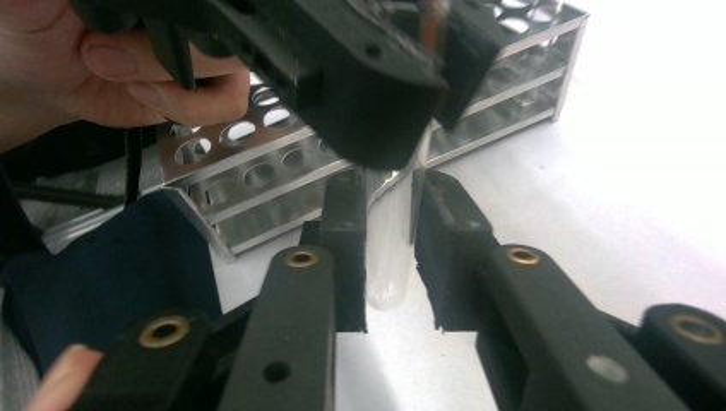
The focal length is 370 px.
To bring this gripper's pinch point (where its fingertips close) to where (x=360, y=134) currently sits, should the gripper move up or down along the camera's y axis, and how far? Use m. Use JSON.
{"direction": "up", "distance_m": 0.019}

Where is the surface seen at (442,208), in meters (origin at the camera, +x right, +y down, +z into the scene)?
(0.018, 0.001, 0.082)

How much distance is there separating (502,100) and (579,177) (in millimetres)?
66

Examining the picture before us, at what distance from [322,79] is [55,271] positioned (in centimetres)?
33.0

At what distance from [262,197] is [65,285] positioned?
0.194 metres

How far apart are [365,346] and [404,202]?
0.380 ft

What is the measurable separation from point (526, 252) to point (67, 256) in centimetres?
35.4

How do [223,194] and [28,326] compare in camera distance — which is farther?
[28,326]

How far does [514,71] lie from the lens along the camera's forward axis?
8.97 inches

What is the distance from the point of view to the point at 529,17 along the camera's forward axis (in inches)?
8.33

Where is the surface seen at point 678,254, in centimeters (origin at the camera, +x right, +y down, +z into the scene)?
(15.8, 2.5, 18.5)

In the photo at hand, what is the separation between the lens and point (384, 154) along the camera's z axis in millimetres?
68

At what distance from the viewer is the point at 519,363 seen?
0.205 ft

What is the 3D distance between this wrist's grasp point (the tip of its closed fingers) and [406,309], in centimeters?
9.0

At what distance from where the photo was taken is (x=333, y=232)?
76 mm

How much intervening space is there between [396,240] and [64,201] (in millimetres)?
1440

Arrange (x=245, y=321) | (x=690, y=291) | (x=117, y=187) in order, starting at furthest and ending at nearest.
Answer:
(x=117, y=187), (x=690, y=291), (x=245, y=321)

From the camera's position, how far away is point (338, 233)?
0.075 meters

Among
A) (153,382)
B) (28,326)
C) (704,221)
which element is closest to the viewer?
(153,382)

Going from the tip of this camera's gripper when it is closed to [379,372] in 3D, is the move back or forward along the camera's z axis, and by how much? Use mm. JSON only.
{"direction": "forward", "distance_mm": 59}

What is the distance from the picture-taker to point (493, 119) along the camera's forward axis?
246mm

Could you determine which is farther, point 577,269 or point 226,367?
point 577,269

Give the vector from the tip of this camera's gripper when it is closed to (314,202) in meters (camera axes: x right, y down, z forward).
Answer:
(-0.038, -0.008, 0.115)

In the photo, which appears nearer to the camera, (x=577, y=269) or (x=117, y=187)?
(x=577, y=269)

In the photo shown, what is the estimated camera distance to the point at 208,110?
14.9 cm

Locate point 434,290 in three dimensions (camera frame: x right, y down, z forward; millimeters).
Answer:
(17, 20, 86)

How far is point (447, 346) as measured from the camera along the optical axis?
174 mm
